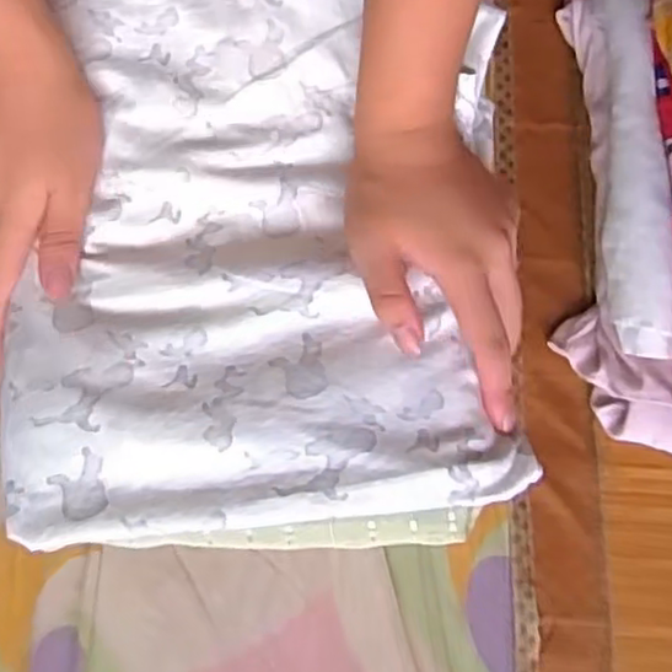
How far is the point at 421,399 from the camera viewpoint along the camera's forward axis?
420 millimetres

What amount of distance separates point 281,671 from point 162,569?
0.088m

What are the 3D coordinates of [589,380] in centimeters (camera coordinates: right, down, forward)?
(14.9, 2.4, 51.5)

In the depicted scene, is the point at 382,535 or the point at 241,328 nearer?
the point at 241,328

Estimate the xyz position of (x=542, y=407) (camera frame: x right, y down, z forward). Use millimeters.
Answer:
(124, 41, 524)

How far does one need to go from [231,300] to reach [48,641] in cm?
23.0

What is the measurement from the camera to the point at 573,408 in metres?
0.526

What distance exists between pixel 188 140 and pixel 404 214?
119 millimetres

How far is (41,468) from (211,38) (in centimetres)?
23.2

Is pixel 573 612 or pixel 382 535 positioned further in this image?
pixel 573 612

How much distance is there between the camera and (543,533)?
0.512 m

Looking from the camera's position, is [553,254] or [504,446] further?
[553,254]

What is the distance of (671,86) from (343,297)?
239 mm

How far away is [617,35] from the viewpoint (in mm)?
506

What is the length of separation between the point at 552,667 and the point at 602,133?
0.313m

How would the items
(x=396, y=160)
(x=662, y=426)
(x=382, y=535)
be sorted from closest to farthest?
(x=396, y=160), (x=382, y=535), (x=662, y=426)

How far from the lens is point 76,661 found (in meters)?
0.484

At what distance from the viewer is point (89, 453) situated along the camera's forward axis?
39.6cm

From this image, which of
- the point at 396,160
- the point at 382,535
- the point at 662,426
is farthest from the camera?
the point at 662,426

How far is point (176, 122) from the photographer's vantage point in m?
0.420

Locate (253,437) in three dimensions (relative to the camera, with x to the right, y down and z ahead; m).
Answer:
(-0.039, 0.047, 0.401)

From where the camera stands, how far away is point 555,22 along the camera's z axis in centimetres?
54.8

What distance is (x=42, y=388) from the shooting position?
0.399 meters
